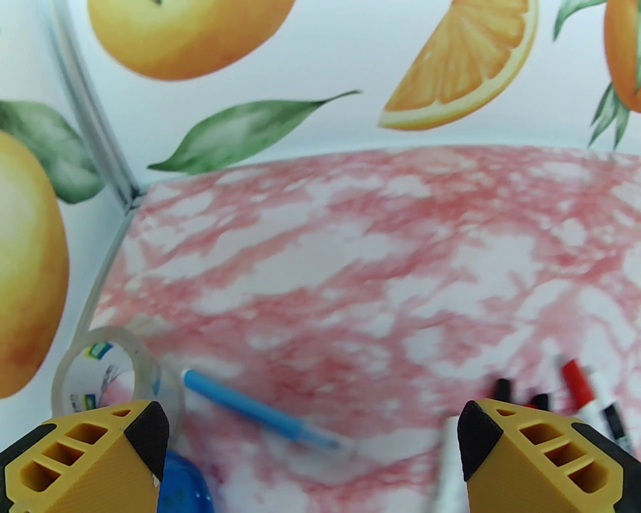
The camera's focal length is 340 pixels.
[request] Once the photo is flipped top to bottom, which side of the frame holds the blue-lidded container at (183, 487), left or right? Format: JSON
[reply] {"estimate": "left"}
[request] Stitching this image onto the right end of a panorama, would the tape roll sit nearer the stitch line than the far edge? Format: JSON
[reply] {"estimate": "yes"}
